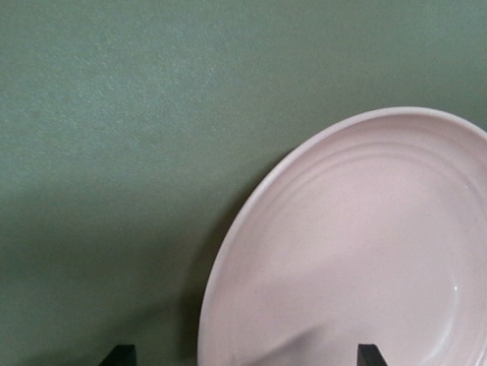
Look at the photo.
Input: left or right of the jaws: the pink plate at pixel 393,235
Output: right
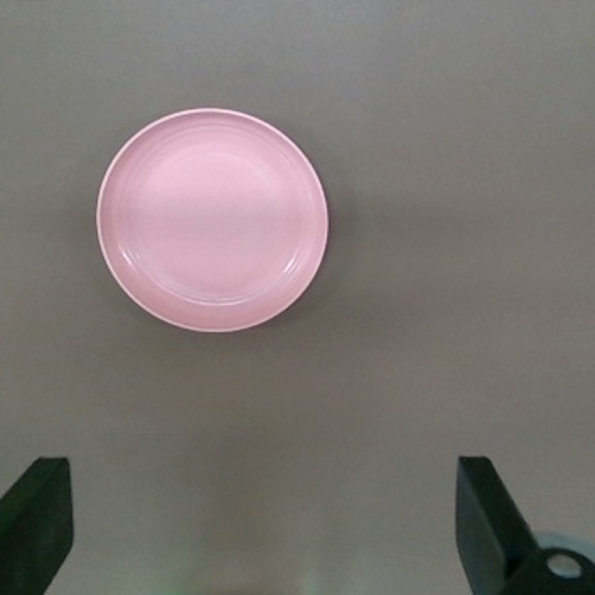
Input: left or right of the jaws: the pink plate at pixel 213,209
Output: left
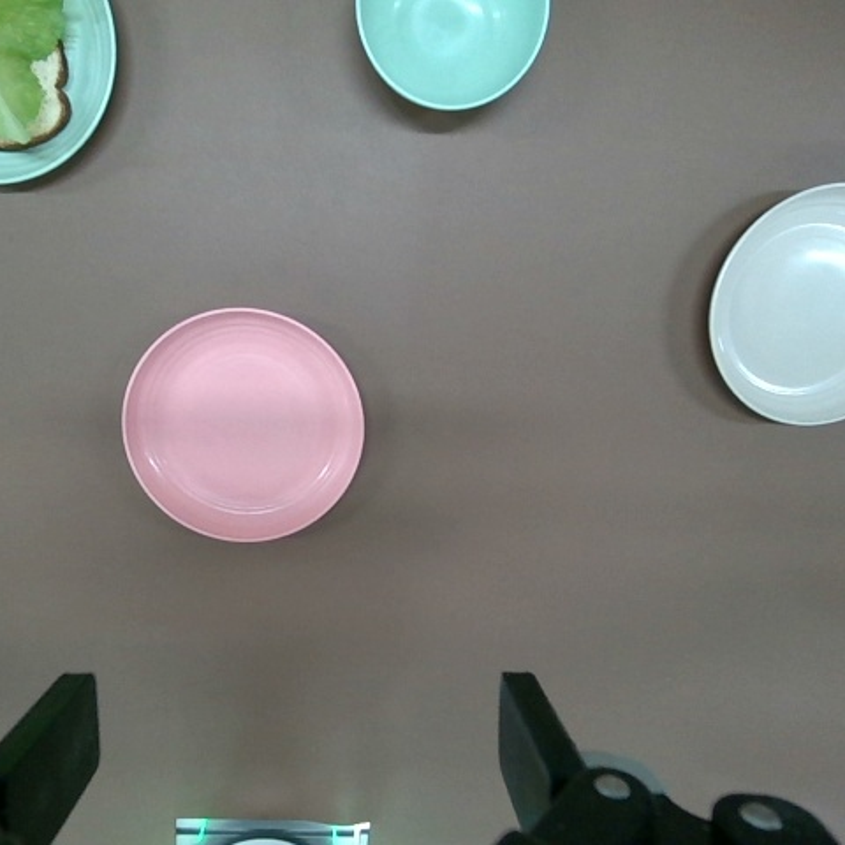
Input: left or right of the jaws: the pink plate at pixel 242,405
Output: left
